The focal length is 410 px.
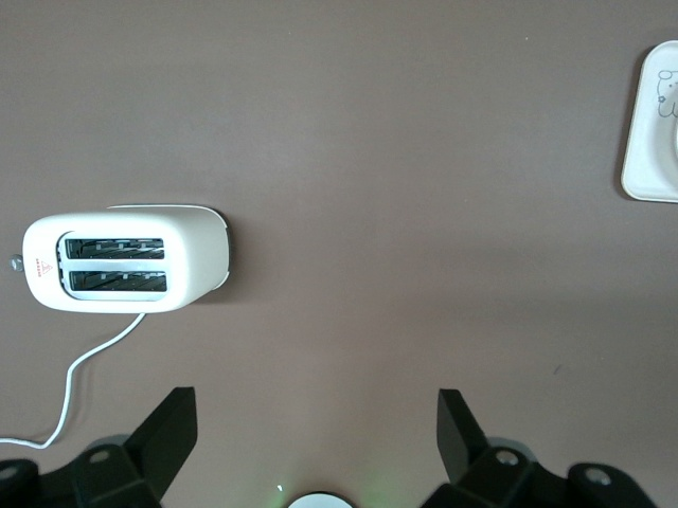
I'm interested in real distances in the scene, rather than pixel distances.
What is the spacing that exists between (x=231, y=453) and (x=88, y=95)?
2.087 feet

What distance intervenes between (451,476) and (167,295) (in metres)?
0.462

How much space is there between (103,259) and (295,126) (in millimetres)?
327

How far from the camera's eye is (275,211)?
646 mm

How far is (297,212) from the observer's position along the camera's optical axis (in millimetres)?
645

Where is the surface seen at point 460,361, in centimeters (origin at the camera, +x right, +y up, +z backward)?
(19.3, -16.8, -67.0)

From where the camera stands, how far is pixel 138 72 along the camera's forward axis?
622 millimetres

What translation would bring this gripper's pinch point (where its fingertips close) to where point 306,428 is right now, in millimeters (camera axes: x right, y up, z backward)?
(-51, -230, -540)

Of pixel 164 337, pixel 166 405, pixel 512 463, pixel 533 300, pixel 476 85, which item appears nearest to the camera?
pixel 512 463

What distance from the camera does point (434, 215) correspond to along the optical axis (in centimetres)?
63.4

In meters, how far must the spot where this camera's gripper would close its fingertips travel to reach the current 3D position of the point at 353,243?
0.492

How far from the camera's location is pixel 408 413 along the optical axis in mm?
690

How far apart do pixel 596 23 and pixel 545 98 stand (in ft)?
0.392

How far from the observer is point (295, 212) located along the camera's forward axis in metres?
0.645

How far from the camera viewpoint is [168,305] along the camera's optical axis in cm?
52.2

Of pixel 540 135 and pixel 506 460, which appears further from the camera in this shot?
pixel 540 135

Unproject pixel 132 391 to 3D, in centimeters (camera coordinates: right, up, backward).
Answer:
(-36.5, -23.1, -71.1)

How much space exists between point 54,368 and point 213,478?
0.339 meters

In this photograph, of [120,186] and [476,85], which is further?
[120,186]

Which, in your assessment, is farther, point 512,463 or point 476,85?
point 476,85

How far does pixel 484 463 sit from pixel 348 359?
23.14 inches

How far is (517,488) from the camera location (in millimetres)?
93

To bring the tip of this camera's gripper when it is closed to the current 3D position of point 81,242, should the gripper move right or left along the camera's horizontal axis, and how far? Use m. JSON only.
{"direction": "left", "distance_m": 0.340}

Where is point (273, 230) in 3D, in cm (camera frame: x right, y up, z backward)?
(-10.8, 4.5, -65.1)

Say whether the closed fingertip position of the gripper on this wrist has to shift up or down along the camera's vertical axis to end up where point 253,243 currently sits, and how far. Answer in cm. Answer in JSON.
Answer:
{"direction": "up", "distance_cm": 8.6}

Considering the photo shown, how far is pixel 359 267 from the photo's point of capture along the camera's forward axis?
25.74 inches

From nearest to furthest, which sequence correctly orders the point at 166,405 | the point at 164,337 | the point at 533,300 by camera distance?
the point at 166,405 → the point at 533,300 → the point at 164,337
